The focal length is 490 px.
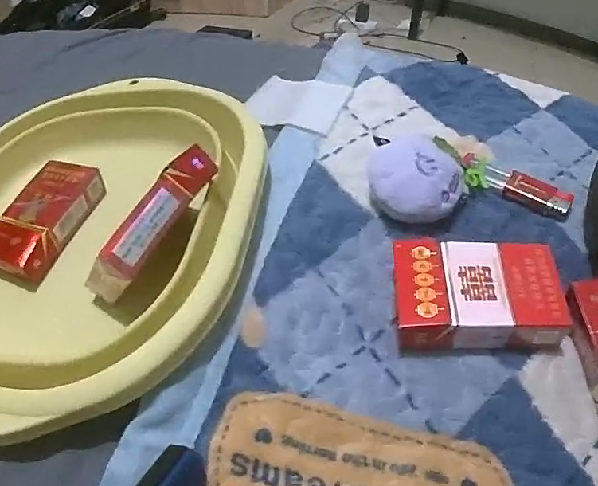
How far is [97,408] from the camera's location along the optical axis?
0.206 m

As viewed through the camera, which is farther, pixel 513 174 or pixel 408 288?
pixel 513 174

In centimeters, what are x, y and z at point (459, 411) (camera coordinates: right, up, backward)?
(7.7, -8.2, -22.1)

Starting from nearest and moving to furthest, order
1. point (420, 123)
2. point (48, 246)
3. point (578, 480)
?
point (578, 480) < point (48, 246) < point (420, 123)

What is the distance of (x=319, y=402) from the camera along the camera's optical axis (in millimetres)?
231

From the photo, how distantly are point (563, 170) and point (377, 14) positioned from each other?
177.1cm

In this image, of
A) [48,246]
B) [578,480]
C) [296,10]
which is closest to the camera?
[578,480]

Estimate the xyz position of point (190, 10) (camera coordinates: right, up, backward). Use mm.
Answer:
(-497, 978, -1896)

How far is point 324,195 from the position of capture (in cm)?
32.4

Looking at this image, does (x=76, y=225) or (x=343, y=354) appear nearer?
(x=343, y=354)

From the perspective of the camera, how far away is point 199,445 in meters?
0.217

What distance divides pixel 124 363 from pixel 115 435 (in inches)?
1.66

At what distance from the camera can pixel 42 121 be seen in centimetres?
37.0

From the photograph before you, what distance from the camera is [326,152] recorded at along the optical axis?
353 millimetres

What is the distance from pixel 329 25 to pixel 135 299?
172.5 centimetres

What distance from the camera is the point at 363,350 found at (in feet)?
0.812

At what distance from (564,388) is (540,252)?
78 mm

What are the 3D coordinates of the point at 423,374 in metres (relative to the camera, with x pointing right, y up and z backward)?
(0.062, -0.066, -0.236)

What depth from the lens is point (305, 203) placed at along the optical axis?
1.049ft

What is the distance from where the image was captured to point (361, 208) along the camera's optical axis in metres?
0.314

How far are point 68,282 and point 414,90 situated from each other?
309mm

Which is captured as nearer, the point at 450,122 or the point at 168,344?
the point at 168,344

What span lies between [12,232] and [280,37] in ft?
5.118
